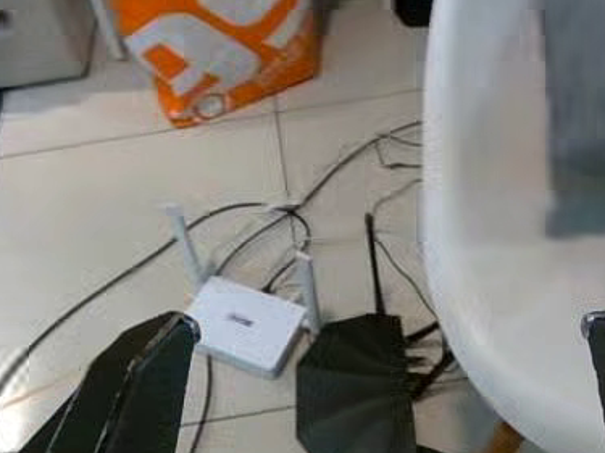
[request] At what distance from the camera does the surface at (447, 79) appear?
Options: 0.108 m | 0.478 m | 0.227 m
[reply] 0.478 m
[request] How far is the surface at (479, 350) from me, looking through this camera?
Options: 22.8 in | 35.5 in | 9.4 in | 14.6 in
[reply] 14.6 in
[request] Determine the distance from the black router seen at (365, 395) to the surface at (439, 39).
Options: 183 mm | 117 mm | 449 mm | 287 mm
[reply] 449 mm
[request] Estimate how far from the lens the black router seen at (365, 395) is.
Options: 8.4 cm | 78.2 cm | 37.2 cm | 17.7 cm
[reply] 78.2 cm
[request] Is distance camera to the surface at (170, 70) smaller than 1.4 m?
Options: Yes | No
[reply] Yes
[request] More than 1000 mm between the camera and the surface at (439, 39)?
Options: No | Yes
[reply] No
